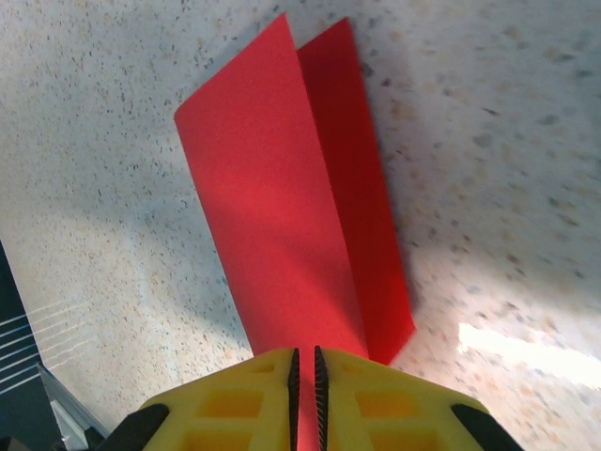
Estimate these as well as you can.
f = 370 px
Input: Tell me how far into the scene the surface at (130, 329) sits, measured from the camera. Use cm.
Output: Maybe 29.5 cm.
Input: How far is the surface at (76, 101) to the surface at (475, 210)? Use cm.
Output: ~25.8 cm
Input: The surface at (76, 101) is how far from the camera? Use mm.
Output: Its depth is about 244 mm.
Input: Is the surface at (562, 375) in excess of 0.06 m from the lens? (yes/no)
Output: yes
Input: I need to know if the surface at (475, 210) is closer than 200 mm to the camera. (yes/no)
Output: yes
